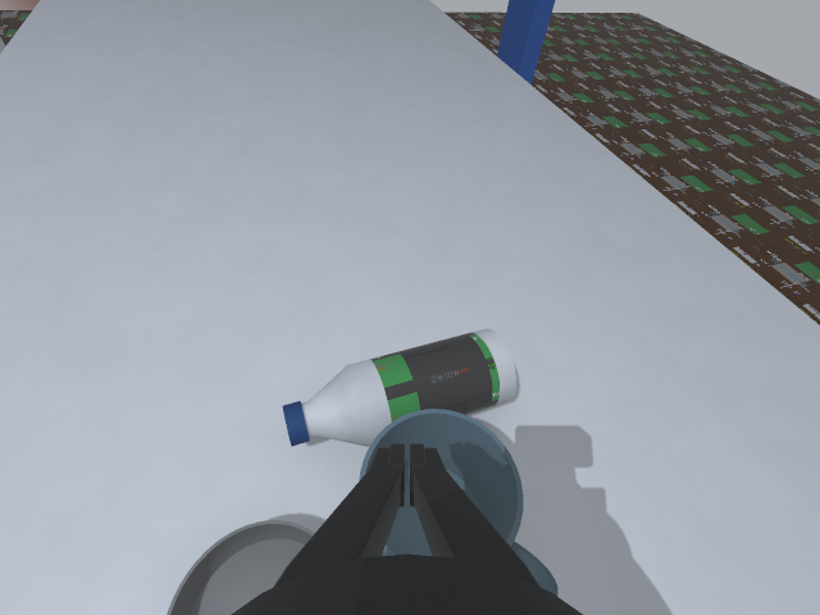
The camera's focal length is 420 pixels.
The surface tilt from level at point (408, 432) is 90°.
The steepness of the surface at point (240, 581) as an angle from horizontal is 0°.
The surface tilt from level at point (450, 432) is 90°.
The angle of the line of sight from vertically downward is 41°.
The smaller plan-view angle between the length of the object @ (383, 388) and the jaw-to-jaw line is 21°.
